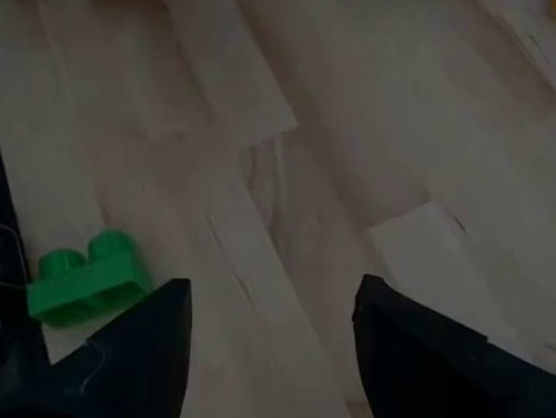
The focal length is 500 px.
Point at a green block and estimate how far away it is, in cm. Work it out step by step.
Position in the image: (85, 288)
Edge pixels: (28, 302), (140, 260)
Apparent size = √((140 - 28)² + (302 - 260)²) = 120 px
Physical size ≈ 6.6 cm
Distance from the camera = focal length · physical size / apparent size = 500 · 6.6 / 120 = 27.5 cm
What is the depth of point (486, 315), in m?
0.255
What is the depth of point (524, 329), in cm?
24.9
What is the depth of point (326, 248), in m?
0.284
